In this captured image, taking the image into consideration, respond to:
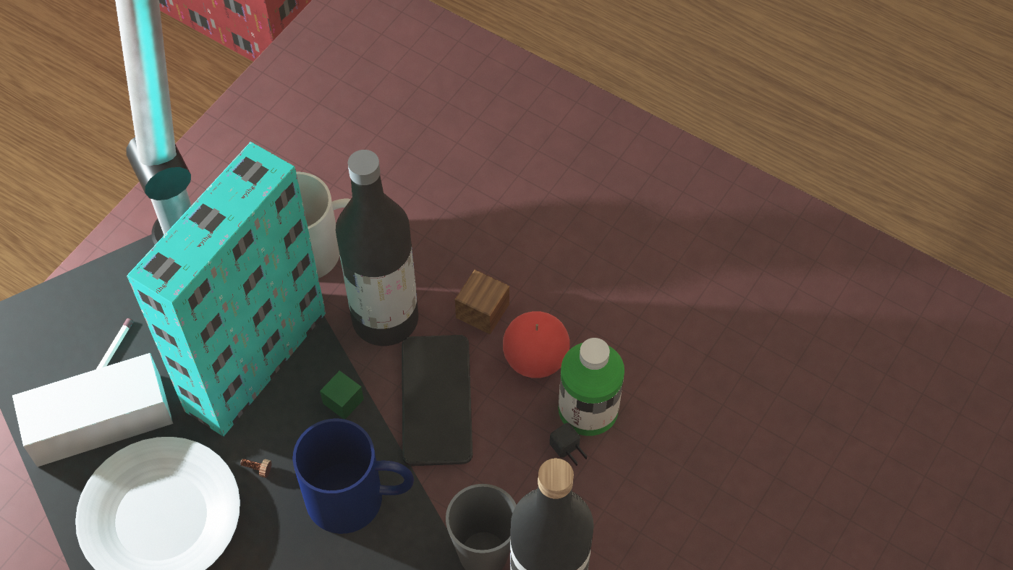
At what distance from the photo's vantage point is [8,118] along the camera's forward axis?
2.871m

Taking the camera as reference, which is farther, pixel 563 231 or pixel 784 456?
pixel 563 231

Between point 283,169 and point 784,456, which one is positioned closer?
point 283,169

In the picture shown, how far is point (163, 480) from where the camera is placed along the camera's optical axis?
1.570 meters

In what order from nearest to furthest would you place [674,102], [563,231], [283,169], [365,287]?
[283,169]
[365,287]
[563,231]
[674,102]

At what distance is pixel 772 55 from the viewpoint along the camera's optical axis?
9.694ft

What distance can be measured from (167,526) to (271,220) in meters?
0.354

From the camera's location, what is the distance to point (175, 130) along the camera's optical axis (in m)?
2.857

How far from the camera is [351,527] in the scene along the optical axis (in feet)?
5.030

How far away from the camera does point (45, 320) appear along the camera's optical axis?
167.4 cm

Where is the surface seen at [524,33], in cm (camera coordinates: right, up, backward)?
(3.6, 50.7, -298.2)

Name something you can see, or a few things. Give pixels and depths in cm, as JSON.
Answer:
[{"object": "cube", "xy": [341, 395], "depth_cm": 159.1}]

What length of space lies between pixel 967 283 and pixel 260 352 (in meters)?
0.806

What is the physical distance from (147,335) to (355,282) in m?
0.277

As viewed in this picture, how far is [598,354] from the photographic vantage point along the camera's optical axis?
150.2cm

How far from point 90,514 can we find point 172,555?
0.320 ft

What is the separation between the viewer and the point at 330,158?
178.9 cm

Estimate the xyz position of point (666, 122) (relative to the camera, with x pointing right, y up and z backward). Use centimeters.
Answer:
(19.6, 20.0, -181.8)
